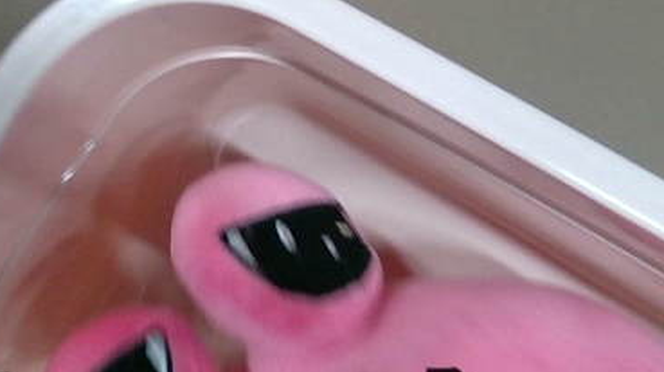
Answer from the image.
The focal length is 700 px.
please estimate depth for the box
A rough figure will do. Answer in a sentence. The distance from the camera to the box is 9 inches.
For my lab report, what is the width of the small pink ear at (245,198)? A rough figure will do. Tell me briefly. The small pink ear at (245,198) measures 2 inches across.
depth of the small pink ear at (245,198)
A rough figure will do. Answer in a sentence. The picture puts the small pink ear at (245,198) at a depth of 9 inches.
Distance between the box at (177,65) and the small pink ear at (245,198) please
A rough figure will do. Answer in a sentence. From the box at (177,65) to the small pink ear at (245,198) it is 2 inches.
